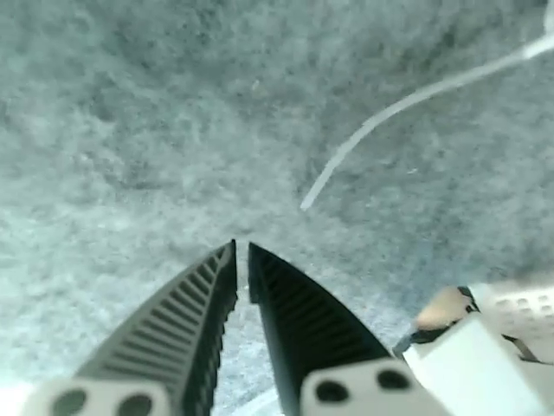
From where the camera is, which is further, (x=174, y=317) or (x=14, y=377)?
(x=14, y=377)

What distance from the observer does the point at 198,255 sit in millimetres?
176

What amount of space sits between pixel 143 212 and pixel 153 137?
0.113 ft

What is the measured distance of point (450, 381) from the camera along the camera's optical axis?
19.4 centimetres

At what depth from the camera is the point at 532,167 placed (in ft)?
0.557

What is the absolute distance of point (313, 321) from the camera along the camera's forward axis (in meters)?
0.096

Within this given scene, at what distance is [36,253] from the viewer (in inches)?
6.78

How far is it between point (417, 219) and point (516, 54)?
7.4 centimetres

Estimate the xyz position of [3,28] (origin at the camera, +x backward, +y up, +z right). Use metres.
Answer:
(-0.127, 0.059, -0.089)

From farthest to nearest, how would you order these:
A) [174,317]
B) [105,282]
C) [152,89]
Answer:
[105,282] > [152,89] > [174,317]

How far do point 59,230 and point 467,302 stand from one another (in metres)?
0.199

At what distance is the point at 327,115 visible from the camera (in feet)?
0.486

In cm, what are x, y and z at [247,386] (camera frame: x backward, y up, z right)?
(-22.2, -10.0, -1.7)

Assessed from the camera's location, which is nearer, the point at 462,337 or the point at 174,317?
the point at 174,317

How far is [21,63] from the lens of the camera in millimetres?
133

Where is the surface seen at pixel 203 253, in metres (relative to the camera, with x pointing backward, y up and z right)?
(-0.176, -0.020, -0.033)

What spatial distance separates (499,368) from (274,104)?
0.504 feet

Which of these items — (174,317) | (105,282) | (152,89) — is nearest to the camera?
(174,317)

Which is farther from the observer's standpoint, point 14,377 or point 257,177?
point 14,377

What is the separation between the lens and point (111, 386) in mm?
73

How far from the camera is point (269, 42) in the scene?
133 mm

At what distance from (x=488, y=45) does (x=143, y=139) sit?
0.131 m
